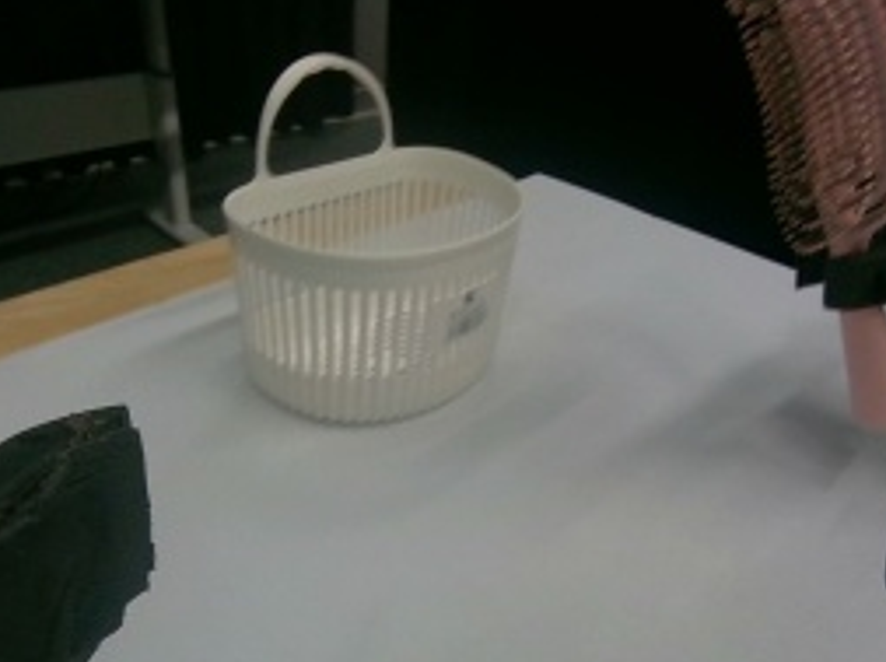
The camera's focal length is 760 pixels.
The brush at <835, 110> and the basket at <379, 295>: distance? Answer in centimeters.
19.4 centimeters

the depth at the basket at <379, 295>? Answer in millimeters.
345 millimeters

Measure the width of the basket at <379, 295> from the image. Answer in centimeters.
14.7 centimeters

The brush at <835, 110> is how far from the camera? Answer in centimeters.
27.7 centimeters

